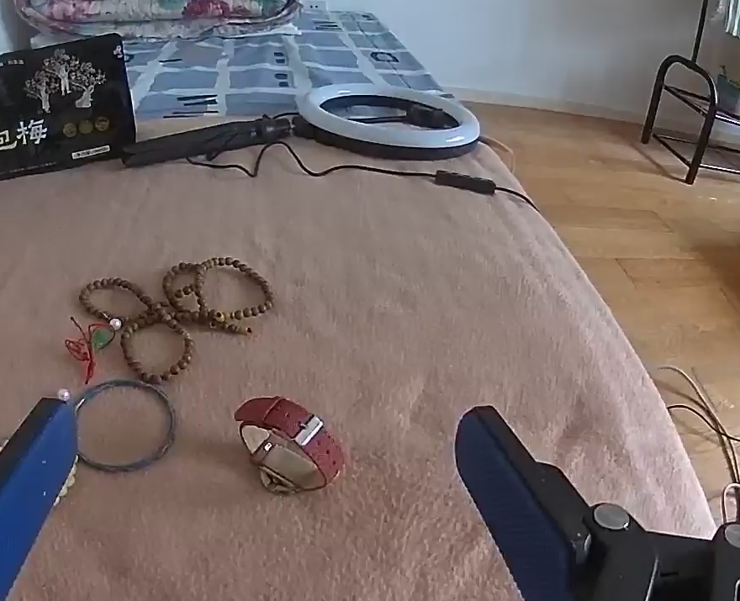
> which is deeper the spot at pixel [438, 54] or the spot at pixel [114, 282]
Reply in plain English.
The spot at pixel [438, 54] sits farther back.
> hey which is further back, the spot at pixel [139, 168] or the spot at pixel [240, 34]
Reply in plain English.
I think the spot at pixel [240, 34].
> Which object has the greater depth, the spot at pixel [282, 192] or the spot at pixel [470, 25]? Reply in plain English.
The spot at pixel [470, 25], by depth.
> Guess how far the spot at pixel [365, 26] is from the lens. Reply in plain English.
Roughly 130.3 centimeters from the viewpoint.
> Straight-line distance, the spot at pixel [470, 25] to the spot at pixel [240, 34]? Reply in plain English.
approx 88.9 centimeters
